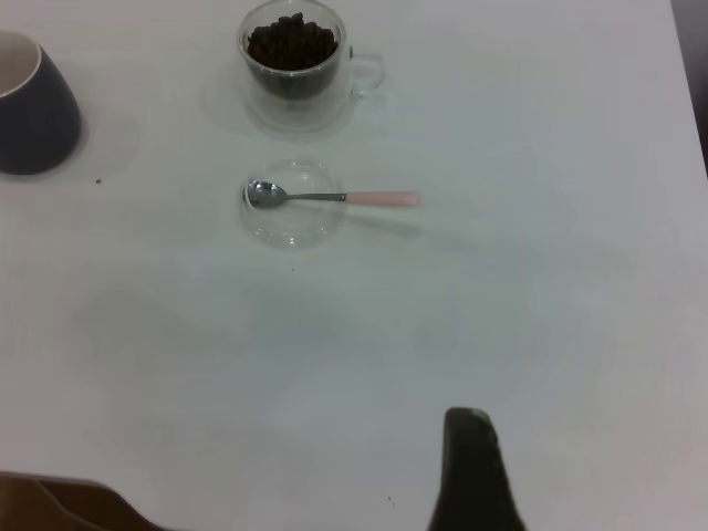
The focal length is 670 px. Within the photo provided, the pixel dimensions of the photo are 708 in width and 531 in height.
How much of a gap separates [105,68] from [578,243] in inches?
17.82

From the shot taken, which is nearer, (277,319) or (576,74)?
(277,319)

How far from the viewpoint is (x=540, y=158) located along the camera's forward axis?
22.90 inches

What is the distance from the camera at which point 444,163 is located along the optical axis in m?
0.580

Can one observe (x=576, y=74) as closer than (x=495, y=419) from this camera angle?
No

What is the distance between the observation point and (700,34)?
83.1 cm

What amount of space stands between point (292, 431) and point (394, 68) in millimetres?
356

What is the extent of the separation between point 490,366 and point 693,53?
22.62 inches

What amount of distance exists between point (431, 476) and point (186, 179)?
1.025 ft

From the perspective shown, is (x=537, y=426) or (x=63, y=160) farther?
(x=63, y=160)

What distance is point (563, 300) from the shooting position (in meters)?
0.516

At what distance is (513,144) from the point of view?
1.935ft

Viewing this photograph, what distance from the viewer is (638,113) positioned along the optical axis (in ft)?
1.989

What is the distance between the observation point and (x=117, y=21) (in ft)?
2.178

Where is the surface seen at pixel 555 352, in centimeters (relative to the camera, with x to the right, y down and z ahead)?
(15.2, 5.9, 49.5)

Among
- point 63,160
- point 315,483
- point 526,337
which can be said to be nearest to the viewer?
point 315,483

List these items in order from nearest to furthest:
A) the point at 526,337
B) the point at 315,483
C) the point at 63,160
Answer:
the point at 315,483 < the point at 526,337 < the point at 63,160

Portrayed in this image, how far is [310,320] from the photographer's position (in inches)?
19.97

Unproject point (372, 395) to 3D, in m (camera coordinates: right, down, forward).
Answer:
(0.017, 0.088, 0.479)

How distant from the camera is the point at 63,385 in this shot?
0.483 metres

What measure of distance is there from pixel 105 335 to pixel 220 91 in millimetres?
252

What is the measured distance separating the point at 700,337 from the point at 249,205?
361mm

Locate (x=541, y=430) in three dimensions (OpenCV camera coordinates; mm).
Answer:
(133, 110, 467)
